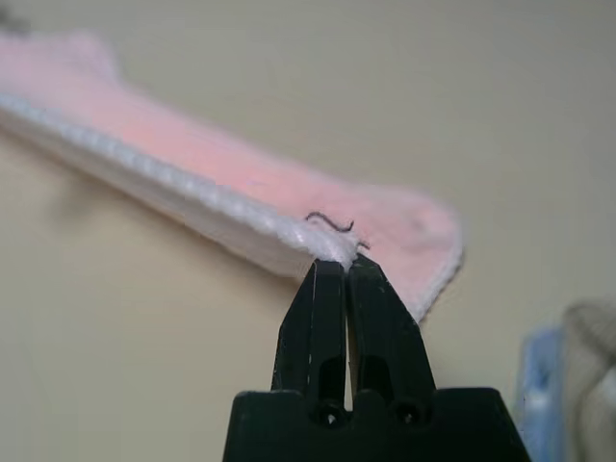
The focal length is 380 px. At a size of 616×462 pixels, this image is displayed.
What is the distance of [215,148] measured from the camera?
0.911ft

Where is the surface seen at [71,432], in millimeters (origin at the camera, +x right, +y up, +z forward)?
(-102, -88, 167)

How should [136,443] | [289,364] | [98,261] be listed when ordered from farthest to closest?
[98,261]
[136,443]
[289,364]

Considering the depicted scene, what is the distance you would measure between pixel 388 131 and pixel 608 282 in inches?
8.11

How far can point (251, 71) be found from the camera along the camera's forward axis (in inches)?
16.41

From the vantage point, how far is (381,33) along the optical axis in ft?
1.717

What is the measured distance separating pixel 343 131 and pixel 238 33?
250 millimetres

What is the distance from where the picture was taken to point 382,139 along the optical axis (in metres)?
0.344

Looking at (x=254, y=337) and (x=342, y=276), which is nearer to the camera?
(x=342, y=276)

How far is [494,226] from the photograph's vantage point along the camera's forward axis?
0.276 metres

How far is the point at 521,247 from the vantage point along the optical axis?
26.4cm

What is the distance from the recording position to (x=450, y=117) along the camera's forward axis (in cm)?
37.8

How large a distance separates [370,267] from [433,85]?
0.386 m

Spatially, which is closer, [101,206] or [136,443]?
[136,443]

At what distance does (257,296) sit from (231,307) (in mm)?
16

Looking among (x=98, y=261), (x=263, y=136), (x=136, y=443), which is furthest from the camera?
(x=263, y=136)

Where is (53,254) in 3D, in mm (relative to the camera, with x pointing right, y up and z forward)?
(-151, -13, 229)

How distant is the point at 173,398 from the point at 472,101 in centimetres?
40.0

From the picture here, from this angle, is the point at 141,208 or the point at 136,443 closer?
the point at 136,443

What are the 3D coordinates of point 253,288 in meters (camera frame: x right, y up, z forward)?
(-0.029, -0.033, 0.226)

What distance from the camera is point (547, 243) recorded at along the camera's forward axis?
10.60 inches

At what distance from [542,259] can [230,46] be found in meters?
0.406

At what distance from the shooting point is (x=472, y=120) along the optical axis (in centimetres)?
37.8
